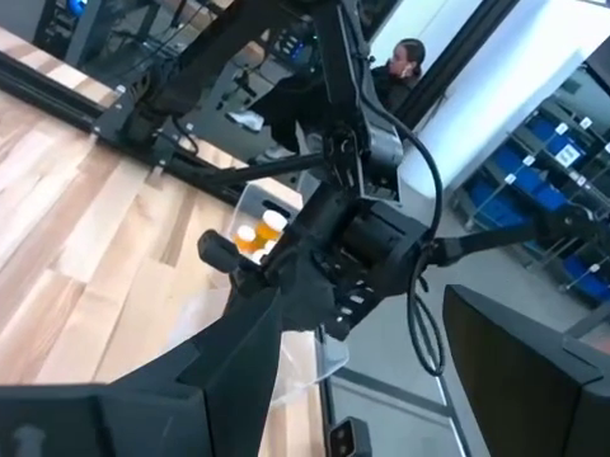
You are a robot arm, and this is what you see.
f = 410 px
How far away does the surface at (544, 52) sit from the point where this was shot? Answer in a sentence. The surface at (544, 52) appears at a camera distance of 13 feet.
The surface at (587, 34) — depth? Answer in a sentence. From the lens, the surface at (587, 34) is about 13 feet away.
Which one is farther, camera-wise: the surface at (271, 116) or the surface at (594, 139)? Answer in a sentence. When the surface at (271, 116) and the surface at (594, 139) are compared by camera distance, the farther is the surface at (594, 139).
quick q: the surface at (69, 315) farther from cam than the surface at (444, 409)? no
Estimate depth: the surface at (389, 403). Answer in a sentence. The camera's distance to the surface at (389, 403) comes out to 6 feet.
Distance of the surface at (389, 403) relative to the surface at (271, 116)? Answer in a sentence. From the surface at (271, 116) to the surface at (389, 403) it is 6 feet.
